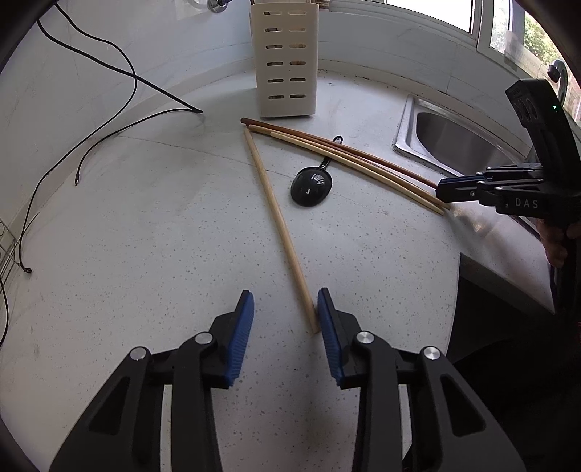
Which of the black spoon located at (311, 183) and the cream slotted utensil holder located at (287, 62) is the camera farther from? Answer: cream slotted utensil holder
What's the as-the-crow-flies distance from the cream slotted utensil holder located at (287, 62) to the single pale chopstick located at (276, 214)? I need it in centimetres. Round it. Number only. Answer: 20
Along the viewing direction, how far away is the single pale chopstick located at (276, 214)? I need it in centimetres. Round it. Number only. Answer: 17
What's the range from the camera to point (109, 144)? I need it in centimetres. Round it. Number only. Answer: 29
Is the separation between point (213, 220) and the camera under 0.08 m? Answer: no
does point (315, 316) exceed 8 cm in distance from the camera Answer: yes
